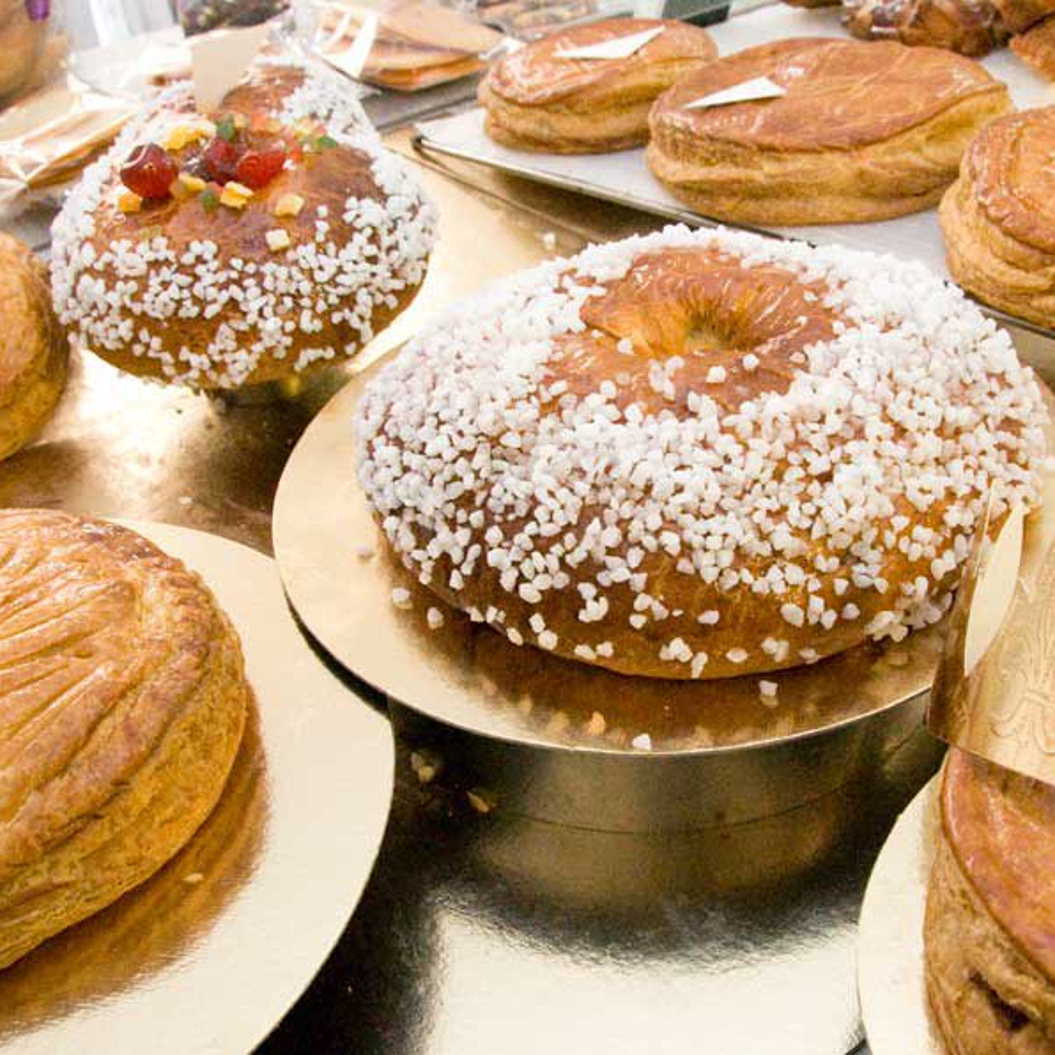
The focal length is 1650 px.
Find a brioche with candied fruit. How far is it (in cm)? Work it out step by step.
Pixel: (241, 232)
Endpoints: (55, 298), (411, 176)
Size in the image = sqrt((411 - 55)**2 + (298 - 176)**2) = 376 px
Physical size ~ 17.2 cm
Depth = focal length * physical size / size in the image = 1650 * 17.2 / 376 = 75.5 cm
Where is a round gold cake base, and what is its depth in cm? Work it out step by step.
Pixel: (590, 694)
Endpoints: (294, 604), (907, 733)
Size in the image = sqrt((907 - 294)**2 + (733 - 604)**2) = 626 px
Physical size ~ 23.0 cm
Depth = focal length * physical size / size in the image = 1650 * 23.0 / 626 = 60.6 cm
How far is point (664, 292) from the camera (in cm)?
65.9
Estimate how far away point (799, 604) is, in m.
0.574
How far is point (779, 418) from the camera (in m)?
0.587
